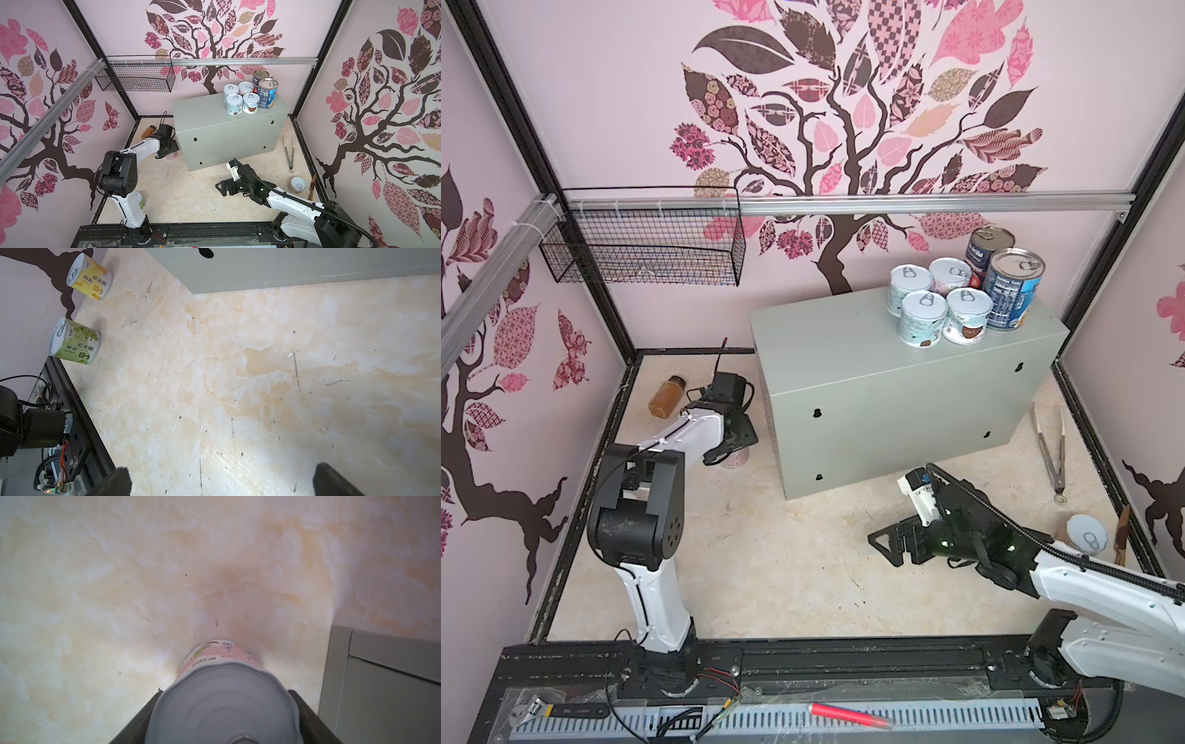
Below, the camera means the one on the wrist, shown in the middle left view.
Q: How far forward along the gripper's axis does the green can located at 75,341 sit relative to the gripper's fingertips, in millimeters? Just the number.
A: 288
